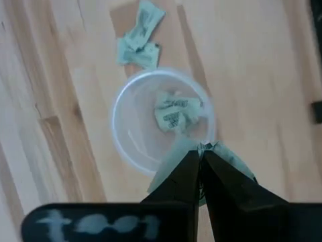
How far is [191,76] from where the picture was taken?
0.931 feet

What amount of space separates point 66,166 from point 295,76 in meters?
0.359

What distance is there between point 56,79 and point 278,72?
31.6 cm

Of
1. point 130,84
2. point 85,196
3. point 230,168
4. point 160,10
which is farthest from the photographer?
point 85,196

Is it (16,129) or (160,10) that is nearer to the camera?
(160,10)

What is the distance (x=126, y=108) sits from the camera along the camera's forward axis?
0.317 meters

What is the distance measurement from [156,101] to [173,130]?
4.8 centimetres

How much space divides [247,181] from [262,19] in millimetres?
246

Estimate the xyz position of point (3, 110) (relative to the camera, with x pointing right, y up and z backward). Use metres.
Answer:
(-0.264, 0.019, -0.391)

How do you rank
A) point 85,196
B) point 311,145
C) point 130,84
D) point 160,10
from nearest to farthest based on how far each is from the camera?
point 130,84, point 311,145, point 160,10, point 85,196

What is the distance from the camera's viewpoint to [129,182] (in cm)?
33.3

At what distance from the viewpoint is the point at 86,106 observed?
33.9 centimetres

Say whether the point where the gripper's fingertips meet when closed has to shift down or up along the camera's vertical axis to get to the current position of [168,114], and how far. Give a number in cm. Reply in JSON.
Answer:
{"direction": "up", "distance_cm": 2.9}

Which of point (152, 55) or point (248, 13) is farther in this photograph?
point (152, 55)

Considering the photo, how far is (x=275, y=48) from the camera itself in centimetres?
24.8

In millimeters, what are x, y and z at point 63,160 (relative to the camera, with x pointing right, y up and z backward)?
(-156, -63, -366)

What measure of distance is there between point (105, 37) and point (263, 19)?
0.210m

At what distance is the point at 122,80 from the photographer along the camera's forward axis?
0.314 m

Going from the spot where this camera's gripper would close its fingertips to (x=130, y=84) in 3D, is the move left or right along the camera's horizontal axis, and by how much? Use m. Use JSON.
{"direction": "left", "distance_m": 0.051}

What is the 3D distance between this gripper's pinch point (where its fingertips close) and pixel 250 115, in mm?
185

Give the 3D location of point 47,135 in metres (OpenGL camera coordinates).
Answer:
(-0.182, -0.024, -0.369)

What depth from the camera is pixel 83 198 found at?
1.193 feet

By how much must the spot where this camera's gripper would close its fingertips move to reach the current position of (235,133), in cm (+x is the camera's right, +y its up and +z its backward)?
(7.5, 0.4, -16.7)

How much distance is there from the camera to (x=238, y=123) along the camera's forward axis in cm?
27.2

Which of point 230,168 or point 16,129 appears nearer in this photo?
point 230,168

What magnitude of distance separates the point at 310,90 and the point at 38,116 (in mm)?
398

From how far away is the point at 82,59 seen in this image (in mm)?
330
